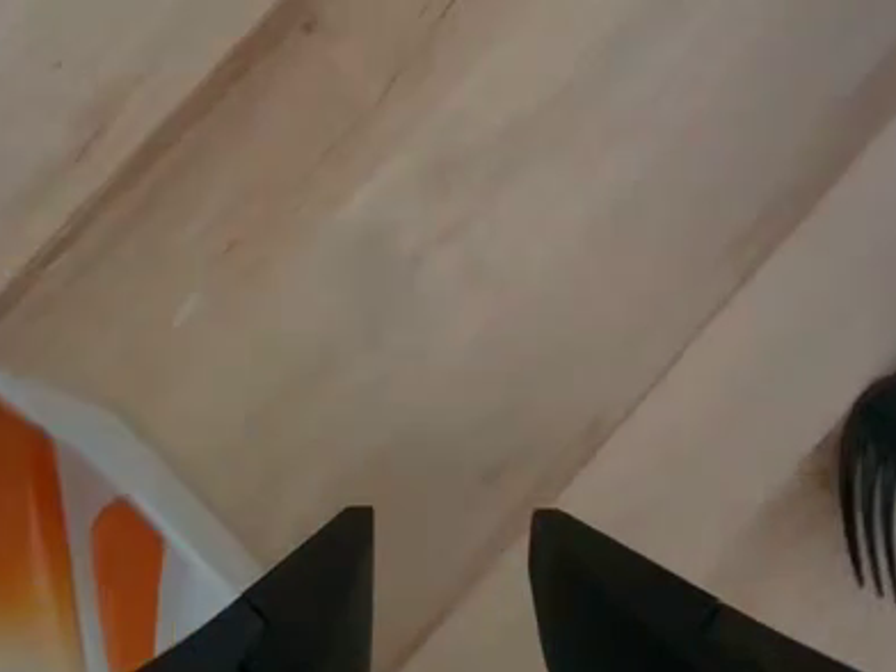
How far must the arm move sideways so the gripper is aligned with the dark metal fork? Roughly 12.9 centimetres to the right.
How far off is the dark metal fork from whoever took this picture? Depth: 20.7 centimetres.
